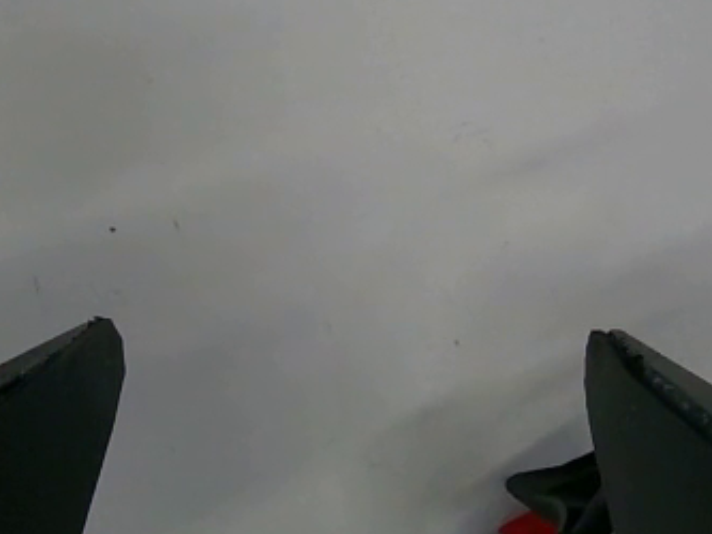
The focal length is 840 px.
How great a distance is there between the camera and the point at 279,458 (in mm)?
397

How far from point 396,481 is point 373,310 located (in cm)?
8.8

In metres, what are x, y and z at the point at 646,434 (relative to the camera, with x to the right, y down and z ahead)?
(0.041, 0.023, 0.116)

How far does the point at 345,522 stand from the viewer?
414 mm

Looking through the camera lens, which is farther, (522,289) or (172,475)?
(522,289)

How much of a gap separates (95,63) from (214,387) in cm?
15.1

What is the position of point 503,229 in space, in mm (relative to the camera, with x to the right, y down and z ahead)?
(83, -21, 467)

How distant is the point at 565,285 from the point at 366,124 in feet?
0.520

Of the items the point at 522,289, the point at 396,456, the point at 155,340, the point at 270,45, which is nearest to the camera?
the point at 155,340

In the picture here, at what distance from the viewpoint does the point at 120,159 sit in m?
0.362

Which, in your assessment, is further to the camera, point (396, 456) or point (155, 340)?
point (396, 456)

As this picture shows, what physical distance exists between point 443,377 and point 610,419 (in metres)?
0.310

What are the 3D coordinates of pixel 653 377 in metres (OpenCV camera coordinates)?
(0.042, 0.015, 0.116)

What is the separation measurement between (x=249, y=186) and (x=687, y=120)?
31.8cm

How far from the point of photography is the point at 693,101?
1.807 ft

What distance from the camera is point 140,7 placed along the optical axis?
0.367 metres

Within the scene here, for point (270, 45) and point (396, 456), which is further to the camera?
point (396, 456)

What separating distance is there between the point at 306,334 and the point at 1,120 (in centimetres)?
16.4

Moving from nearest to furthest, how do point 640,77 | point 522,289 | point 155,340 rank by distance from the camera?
point 155,340
point 522,289
point 640,77

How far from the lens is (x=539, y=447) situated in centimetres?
47.7

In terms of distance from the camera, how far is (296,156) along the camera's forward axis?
1.323ft

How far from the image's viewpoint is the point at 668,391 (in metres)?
0.109

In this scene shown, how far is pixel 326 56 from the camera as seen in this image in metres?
0.412
